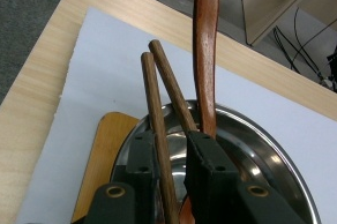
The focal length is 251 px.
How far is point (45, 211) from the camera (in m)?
0.143
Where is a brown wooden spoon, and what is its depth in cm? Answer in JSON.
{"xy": [204, 52], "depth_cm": 15.1}
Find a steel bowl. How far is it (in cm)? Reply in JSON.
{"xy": [274, 163], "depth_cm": 17.0}
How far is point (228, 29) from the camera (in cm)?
165.5
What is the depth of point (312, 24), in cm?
207.0
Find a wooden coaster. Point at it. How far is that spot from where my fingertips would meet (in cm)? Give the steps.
Where the fingertips would meet: at (170, 150), depth: about 11.4 cm
Wooden coaster: at (102, 145), depth: about 17.0 cm
Forward = object depth - fingertip depth = 17.0 - 11.4 = 5.6 cm
Right of the fingertips: about -4.2 cm
Down from the fingertips: about 0.0 cm
Distance = sqrt(forward^2 + right^2 + down^2) = sqrt(5.6^2 + (-4.2)^2 + 0.0^2) = 7.0 cm
